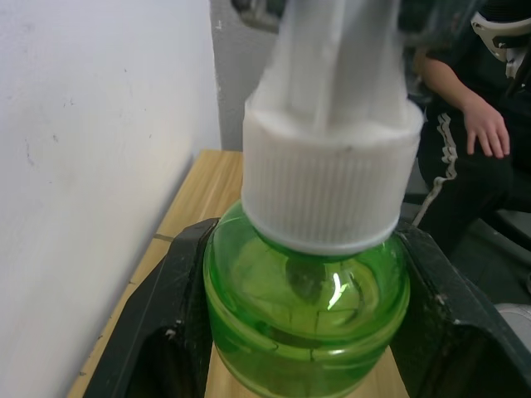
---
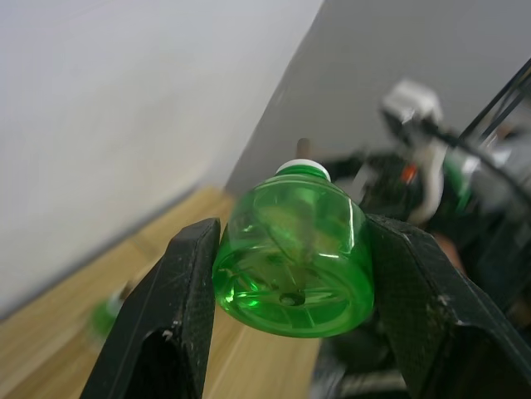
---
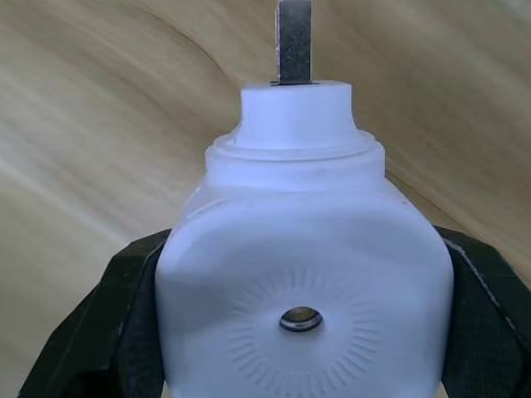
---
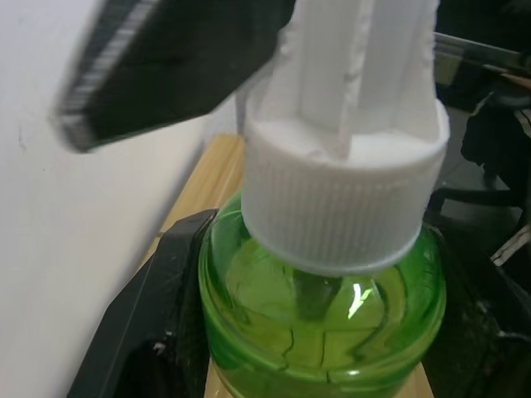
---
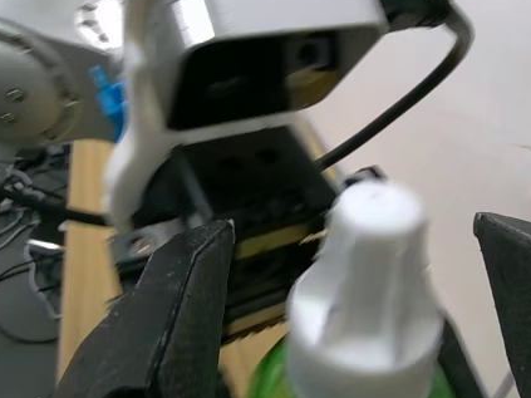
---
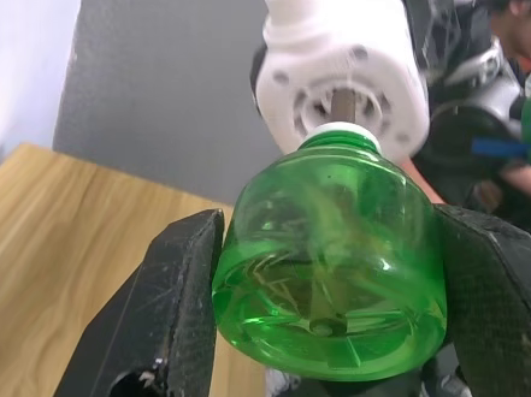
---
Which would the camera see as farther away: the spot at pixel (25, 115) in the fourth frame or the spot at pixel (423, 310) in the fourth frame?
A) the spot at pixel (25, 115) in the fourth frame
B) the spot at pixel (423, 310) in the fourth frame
A
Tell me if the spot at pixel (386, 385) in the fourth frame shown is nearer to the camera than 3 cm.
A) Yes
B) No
B
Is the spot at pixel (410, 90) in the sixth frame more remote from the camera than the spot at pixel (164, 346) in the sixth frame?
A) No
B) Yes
B
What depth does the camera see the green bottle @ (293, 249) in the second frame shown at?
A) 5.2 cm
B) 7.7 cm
B
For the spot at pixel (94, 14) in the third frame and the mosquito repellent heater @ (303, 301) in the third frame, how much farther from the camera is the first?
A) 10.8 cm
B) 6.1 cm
B
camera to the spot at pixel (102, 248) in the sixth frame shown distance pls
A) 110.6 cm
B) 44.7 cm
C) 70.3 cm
B
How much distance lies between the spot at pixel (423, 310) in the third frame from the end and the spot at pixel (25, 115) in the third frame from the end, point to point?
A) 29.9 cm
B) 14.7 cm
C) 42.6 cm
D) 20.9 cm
A
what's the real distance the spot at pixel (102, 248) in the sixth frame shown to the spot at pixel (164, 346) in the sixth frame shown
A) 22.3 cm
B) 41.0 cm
B
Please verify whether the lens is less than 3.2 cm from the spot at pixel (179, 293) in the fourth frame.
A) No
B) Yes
A
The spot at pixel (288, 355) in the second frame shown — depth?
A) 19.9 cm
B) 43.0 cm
B
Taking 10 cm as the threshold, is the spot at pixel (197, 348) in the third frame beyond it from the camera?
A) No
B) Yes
A
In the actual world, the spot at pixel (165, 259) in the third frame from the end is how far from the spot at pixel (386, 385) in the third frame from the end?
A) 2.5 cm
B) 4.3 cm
B
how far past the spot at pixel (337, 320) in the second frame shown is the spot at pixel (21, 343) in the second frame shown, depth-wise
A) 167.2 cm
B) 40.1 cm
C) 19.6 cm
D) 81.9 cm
C
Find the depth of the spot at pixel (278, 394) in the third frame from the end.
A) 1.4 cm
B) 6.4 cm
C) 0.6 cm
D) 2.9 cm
B
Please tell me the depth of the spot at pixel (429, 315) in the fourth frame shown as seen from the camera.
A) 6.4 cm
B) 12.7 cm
A
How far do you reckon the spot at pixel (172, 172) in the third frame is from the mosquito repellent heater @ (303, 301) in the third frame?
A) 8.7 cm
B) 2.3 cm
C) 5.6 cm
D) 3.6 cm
A
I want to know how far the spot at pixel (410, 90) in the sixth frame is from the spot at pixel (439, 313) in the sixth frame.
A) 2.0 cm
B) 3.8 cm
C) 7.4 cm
C
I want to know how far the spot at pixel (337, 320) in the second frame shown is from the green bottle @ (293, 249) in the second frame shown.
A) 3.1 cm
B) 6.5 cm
A
